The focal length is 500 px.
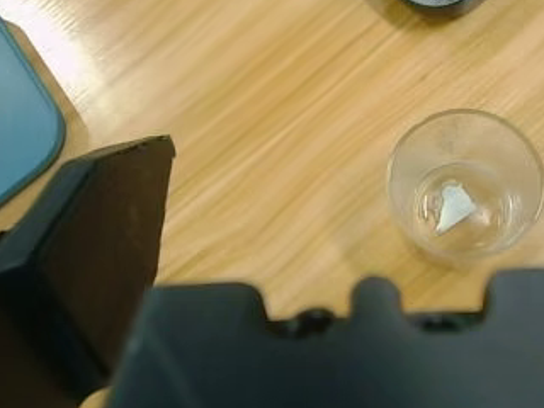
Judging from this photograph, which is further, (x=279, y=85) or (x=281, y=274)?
(x=279, y=85)

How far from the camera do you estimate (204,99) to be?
36.7cm

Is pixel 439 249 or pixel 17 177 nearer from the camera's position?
pixel 439 249

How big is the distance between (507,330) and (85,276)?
0.227ft

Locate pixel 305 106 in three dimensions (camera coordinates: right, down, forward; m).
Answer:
(0.022, -0.066, 0.341)

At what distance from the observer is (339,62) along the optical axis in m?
0.340

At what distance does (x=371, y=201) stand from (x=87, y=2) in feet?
0.903

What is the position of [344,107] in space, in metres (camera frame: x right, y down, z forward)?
(0.048, -0.064, 0.332)

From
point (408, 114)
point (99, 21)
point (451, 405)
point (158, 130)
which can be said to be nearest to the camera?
point (451, 405)

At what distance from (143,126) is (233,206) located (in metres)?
0.092

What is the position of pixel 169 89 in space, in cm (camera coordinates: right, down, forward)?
(-7.2, -8.2, 37.8)

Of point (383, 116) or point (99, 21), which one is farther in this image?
point (99, 21)

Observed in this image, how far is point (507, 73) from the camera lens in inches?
11.81

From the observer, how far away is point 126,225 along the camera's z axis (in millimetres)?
106

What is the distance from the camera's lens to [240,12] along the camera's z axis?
372 millimetres

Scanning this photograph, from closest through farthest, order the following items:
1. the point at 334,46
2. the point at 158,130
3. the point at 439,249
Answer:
the point at 439,249 < the point at 334,46 < the point at 158,130

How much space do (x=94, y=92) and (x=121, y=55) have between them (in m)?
0.034

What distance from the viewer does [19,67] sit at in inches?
16.52

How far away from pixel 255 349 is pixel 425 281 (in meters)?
0.259

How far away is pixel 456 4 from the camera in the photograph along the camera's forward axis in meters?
0.298

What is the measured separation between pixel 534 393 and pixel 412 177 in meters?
0.273

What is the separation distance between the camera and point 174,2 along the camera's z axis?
392 mm

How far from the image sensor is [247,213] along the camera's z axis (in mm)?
339
